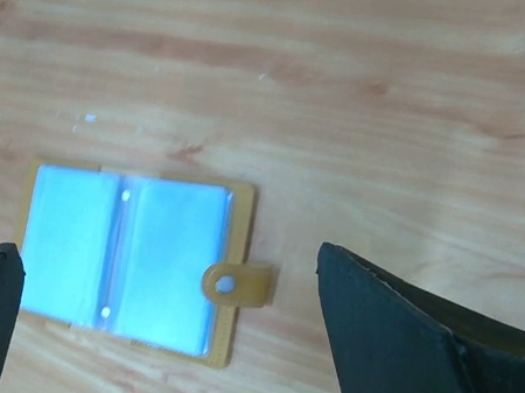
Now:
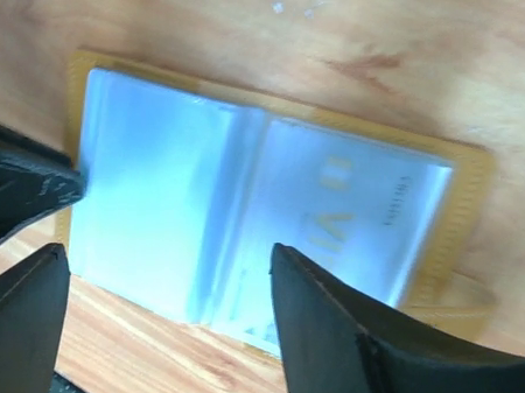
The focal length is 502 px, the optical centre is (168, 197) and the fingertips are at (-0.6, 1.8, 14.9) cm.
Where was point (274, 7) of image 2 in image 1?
[137, 131]
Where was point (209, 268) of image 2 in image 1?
[106, 287]
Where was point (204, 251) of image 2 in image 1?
[103, 274]
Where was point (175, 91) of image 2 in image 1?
[87, 172]
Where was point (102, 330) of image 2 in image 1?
[40, 371]
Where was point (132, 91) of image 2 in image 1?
[62, 176]
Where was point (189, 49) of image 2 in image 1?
[95, 155]
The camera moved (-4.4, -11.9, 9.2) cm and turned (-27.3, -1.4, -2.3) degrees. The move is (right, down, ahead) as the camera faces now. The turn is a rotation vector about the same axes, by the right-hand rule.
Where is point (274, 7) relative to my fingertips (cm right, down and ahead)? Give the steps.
In image 1: (137, 131)
Lens distortion: small
With the camera's turn undone = (137, 131) rotated by (27.3, 1.4, 2.3) degrees = (153, -153)
Shift in y = -153 - 7 = -160 px
Pixels from centre = -153 - 197 = -350 px
Depth = (focal length × move down - pixels from centre × move ahead) / shift = (502 × (-11.9) - (-350) × 9.2) / (-160) = (-5973.8 - (-3220)) / (-160) = -2753.8 / (-160) = 17.2 cm
Right of the camera = (x - centre x) × depth / focal length = (274 - 168) × 17.2 / 502 = 3.6 cm
Down from the camera = (y - centre y) × depth / focal length = (7 - 197) × 17.2 / 502 = -6.5 cm
Offset = (right, down, depth) - fingertips = (3.6, -6.5, 17.2) - (-0.6, 1.8, 14.9) = (4.2, -8.3, 2.3) cm
Would closing now pinch that exact spot? no
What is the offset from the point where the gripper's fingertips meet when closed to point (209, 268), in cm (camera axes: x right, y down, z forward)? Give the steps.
In image 1: (106, 287)
Lens distortion: small
With the camera's turn undone = (106, 287) rotated by (27.3, 1.4, 2.3) degrees = (118, 40)
Shift in y = 40 - 268 = -228 px
Pixels from centre = 40 - 197 = -157 px
Depth = (focal length × move down - pixels from centre × move ahead) / shift = (502 × (-11.9) - (-157) × 9.2) / (-228) = (-5973.8 - (-1444.4)) / (-228) = -4529.4 / (-228) = 19.9 cm
Right of the camera = (x - centre x) × depth / focal length = (209 - 168) × 19.9 / 502 = 1.6 cm
Down from the camera = (y - centre y) × depth / focal length = (268 - 197) × 19.9 / 502 = 2.8 cm
Offset = (right, down, depth) - fingertips = (1.6, 2.8, 19.9) - (-0.6, 1.8, 14.9) = (2.2, 1.0, 5.0) cm
Would closing now pinch that exact spot? no
